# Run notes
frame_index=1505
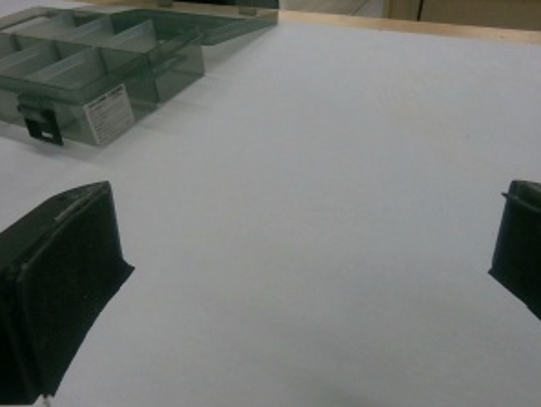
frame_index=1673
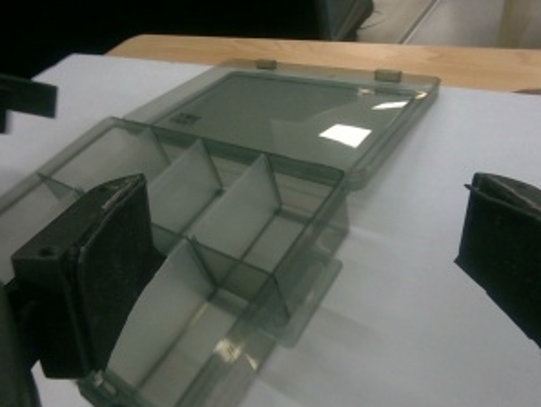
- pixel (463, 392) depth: 15.0 cm
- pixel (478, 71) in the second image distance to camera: 33.2 cm
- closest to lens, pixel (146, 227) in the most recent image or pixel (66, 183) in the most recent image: pixel (146, 227) in the most recent image
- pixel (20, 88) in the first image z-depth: 25.9 cm
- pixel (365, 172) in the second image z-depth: 24.8 cm
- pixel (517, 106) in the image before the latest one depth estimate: 27.0 cm
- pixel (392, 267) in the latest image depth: 19.7 cm
